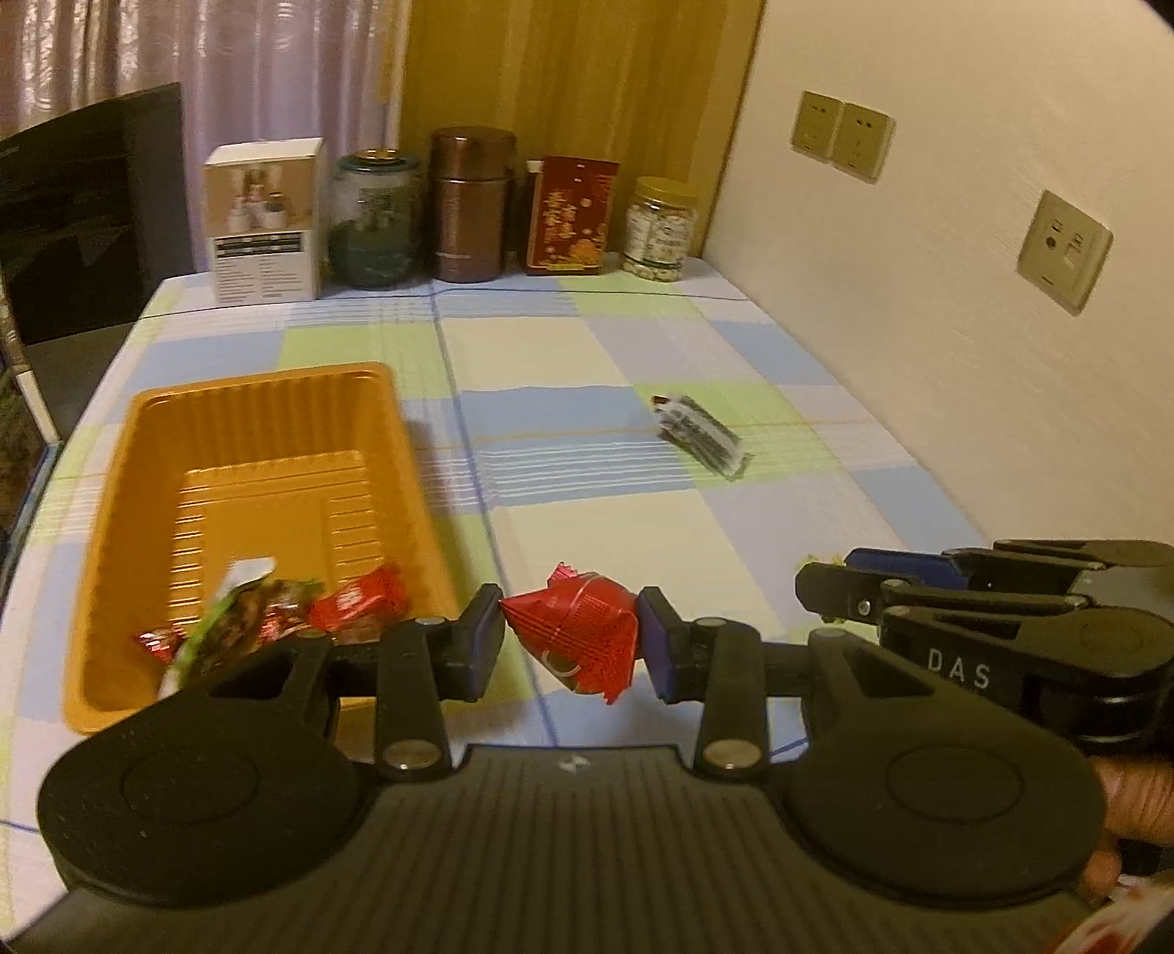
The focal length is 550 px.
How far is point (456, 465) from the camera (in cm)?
42.2
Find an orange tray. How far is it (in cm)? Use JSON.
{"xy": [243, 397], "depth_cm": 35.4}
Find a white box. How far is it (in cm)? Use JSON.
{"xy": [265, 221], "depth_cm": 49.8}
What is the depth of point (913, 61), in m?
0.398
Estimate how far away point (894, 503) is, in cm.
46.3
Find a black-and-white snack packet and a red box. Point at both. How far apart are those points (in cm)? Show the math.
Black-and-white snack packet: pixel (701, 435), depth ≈ 45.1 cm
Red box: pixel (569, 217), depth ≈ 66.3 cm
Offset across the image ≈ 31.7 cm
Depth offset = 66.3 - 45.1 = 21.2 cm
Straight-line distance = √(offset across the image² + depth offset²) = √(31.7² + 21.2²) = 38.1 cm
